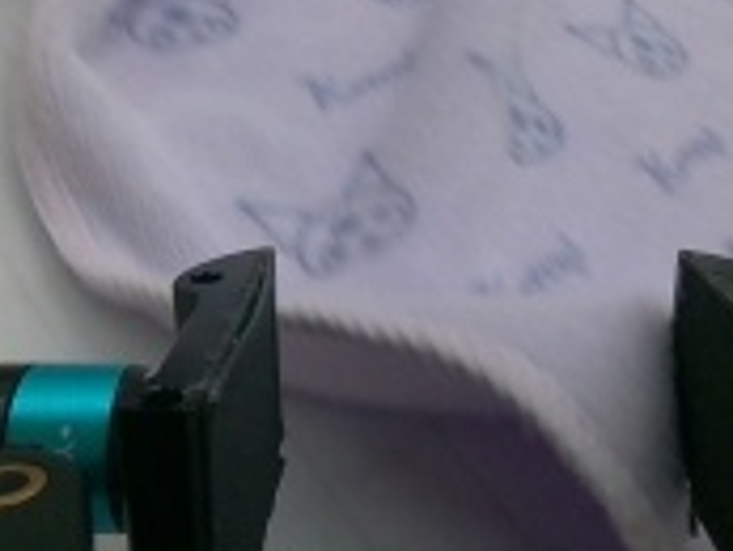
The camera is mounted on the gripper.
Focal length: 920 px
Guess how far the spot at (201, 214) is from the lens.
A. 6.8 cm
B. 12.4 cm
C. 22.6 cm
B

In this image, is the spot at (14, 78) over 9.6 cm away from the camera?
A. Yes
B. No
A

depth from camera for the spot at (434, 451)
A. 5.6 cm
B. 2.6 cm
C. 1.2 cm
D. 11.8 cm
D

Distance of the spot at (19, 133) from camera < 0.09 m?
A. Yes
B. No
B

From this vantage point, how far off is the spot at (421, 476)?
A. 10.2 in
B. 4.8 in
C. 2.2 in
B

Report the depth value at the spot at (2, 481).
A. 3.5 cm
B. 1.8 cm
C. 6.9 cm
C

